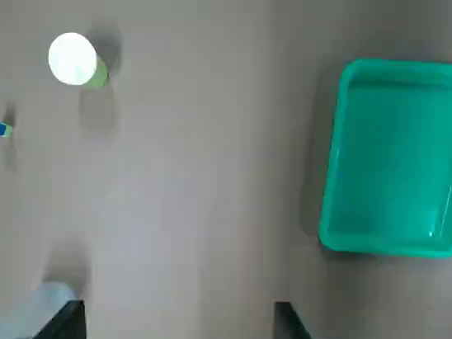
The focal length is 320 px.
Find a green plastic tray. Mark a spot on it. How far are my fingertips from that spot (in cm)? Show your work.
Where the fingertips would meet: pixel (181, 306), depth ≈ 15.6 cm
Green plastic tray: pixel (392, 195), depth ≈ 58.8 cm
Ahead = object depth − fingertip depth = 58.8 − 15.6 = 43.2 cm
Right of the fingertips ≈ 36.7 cm
Down from the fingertips ≈ -6.3 cm
Distance = √(ahead² + right² + down²) = √(43.2² + 36.7² + (-6.3)²) = 57.0 cm
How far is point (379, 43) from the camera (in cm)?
54.4
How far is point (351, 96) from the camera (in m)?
0.561
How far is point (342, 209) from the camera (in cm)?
59.5
